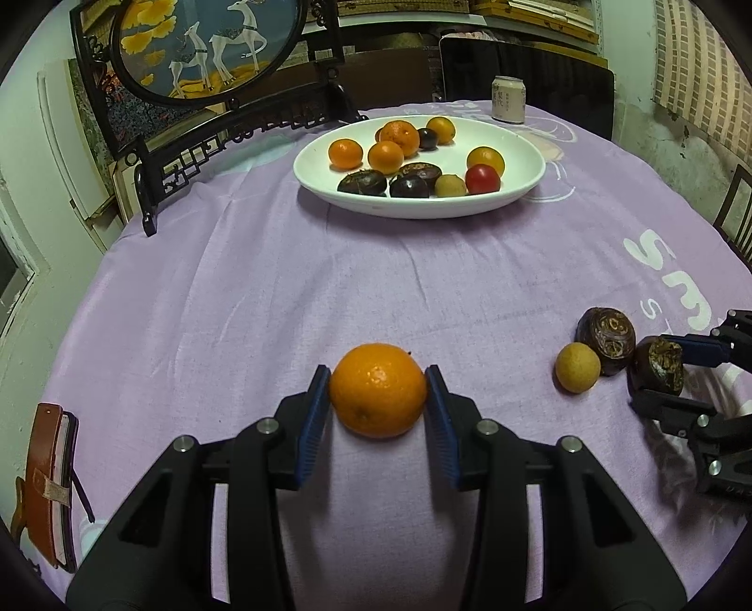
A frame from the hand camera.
Q: Does a 50 millimetres opening suffice to grasp the small orange near (377,385) across its width?
A: Yes.
Q: Distance, the dark brown fruit near (604,329) to the small orange near (377,385)? Measure in millimetres.
A: 124
Q: How far is the dark brown fruit near (604,329) from me, looking through this camera? Measure in millimetres.
A: 118
